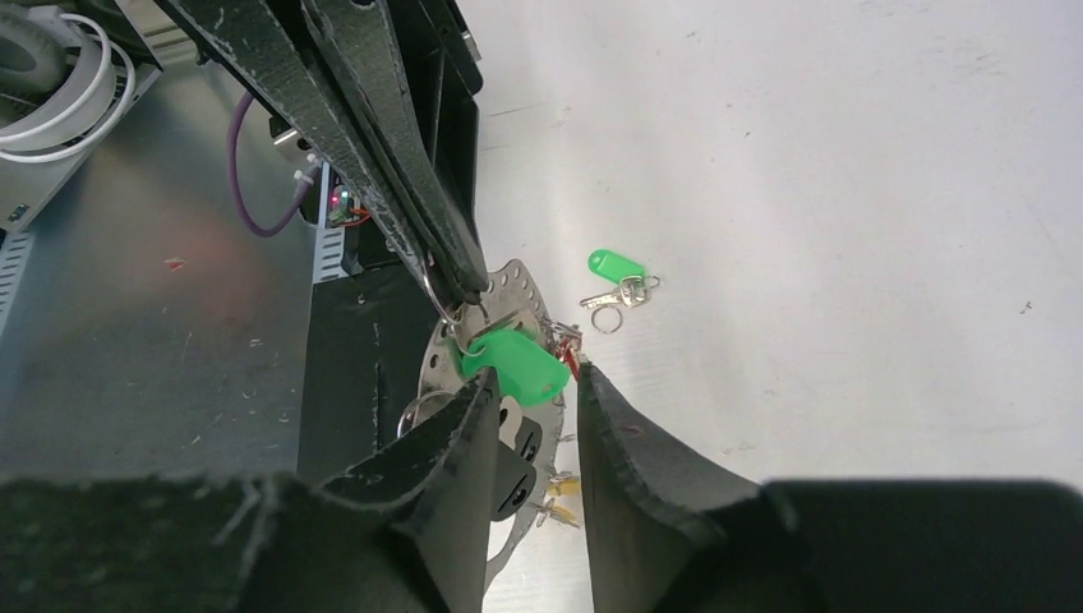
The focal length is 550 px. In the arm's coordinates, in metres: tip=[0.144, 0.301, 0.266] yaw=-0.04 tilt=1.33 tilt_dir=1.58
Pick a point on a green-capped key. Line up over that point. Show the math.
Green-capped key: at (517, 363)
Spot straight below the gripper: (549, 395)
Error right in the picture ≈ -0.008 m
Error up in the picture ≈ 0.009 m
Picture right, in the arm's axes = (cos(yaw), sin(yaw)) = (cos(-0.04), sin(-0.04)) = (0.999, -0.040)
Picture up, in the arm's axes = (-sin(yaw), cos(yaw)) = (0.040, 0.999)
Move = error right × picture right + error up × picture up = -0.008 × (0.999, -0.040) + 0.009 × (0.040, 0.999) = (-0.008, 0.009) m
Target = tip + move = (0.144, 0.301) + (-0.008, 0.009) = (0.136, 0.310) m
Distance to move = √((-0.008)² + 0.009²) = 0.012 m
Lined up to begin with (within 0.02 m)? 0.012 < 0.02, so yes
